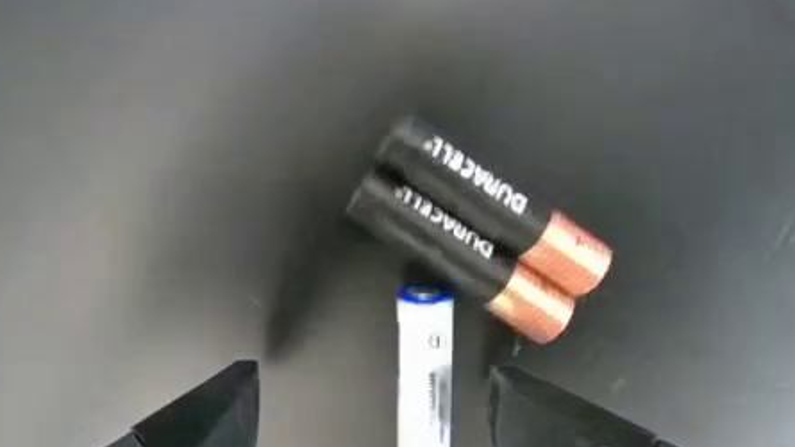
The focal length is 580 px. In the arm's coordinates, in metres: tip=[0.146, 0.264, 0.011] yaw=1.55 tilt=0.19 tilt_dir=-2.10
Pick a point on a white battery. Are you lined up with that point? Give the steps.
White battery: pixel (424, 394)
Going straight down, the gripper lands at: (379, 381)
Gap right in the image ≈ 0.009 m
Gap up in the image ≈ 0.001 m
Image right, in the arm's axes = (cos(yaw), sin(yaw)) = (cos(1.55), sin(1.55)) = (0.021, 1.000)
Image up, in the arm's axes = (-sin(yaw), cos(yaw)) = (-1.000, 0.021)
Move = gap right * image right + gap up * image up = 0.009 * (0.021, 1.000) + 0.001 * (-1.000, 0.021) = (-0.001, 0.009) m
Goal = tip + move = (0.146, 0.264) + (-0.001, 0.009) = (0.145, 0.273) m
Length of the move = sqrt((-0.001)^2 + 0.009^2) = 0.009 m
Lined up (within 0.02 m)? 0.009 < 0.02, so yes
